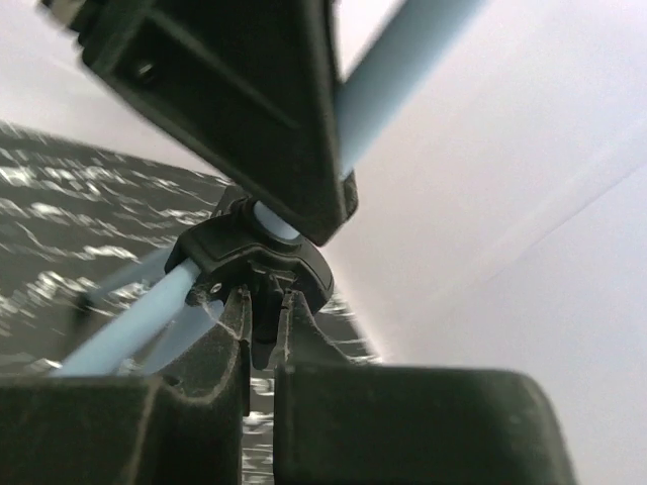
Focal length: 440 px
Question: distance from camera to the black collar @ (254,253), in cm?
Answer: 14.3 centimeters.

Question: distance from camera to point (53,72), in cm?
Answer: 53.2 centimeters.

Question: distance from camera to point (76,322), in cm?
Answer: 39.1 centimeters.

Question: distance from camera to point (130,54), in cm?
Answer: 11.4 centimeters.

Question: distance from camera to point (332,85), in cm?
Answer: 12.7 centimeters.

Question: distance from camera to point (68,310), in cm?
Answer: 39.5 centimeters.

